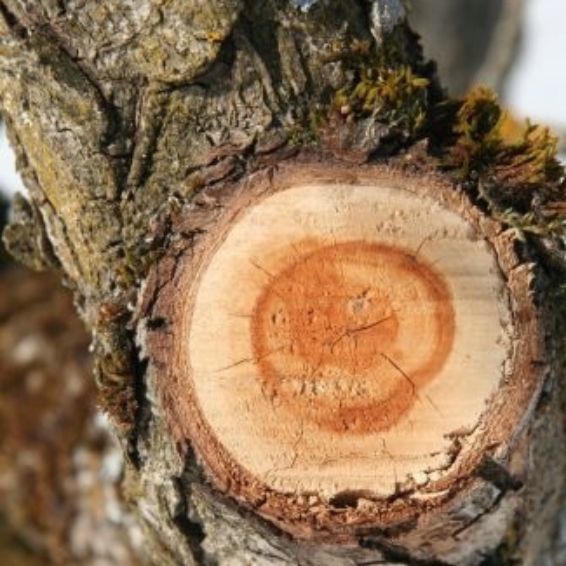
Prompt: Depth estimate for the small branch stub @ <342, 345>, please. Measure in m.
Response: 0.278

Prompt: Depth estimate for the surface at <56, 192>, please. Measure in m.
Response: 0.297

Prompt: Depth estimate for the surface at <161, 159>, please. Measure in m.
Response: 0.289

